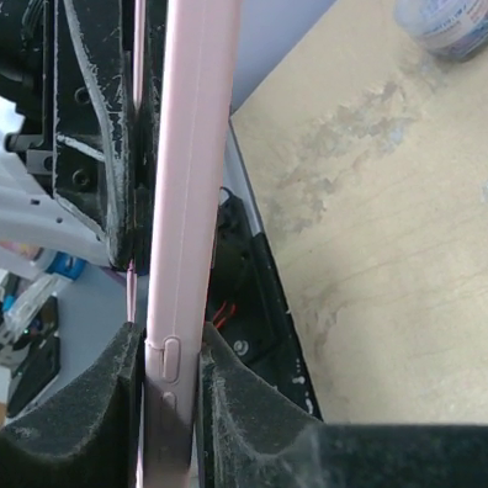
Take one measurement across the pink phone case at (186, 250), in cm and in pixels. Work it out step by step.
True size ≈ 1.1 cm
Opposite edges: (152, 247), (211, 253)
Size in the image = √((211 - 152)² + (253 - 247)²) = 59 px
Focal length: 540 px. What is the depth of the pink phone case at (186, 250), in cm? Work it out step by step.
Distance from the camera = focal length · true size / size in the image = 540 · 1.1 / 59 = 10.1 cm
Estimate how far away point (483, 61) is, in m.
0.396
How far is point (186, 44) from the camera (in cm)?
9.1
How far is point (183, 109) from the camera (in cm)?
9.4
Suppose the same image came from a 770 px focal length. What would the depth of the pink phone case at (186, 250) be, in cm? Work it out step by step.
Distance from the camera = focal length · true size / size in the image = 770 · 1.1 / 59 = 14.4 cm
